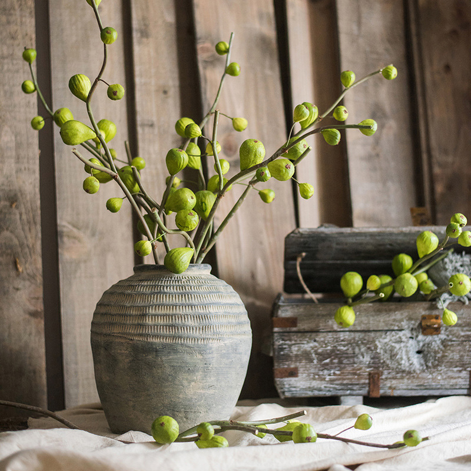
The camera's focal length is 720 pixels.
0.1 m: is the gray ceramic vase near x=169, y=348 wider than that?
Yes.
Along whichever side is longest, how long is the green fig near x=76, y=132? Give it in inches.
Around 1.9 in.
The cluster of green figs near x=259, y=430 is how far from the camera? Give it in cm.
Around 84.1 cm.
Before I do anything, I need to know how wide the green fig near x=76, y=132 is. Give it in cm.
Around 3.2 cm.
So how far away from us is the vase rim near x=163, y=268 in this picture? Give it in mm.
Around 1018 mm.
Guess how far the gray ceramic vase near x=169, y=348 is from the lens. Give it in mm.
Around 951 mm.
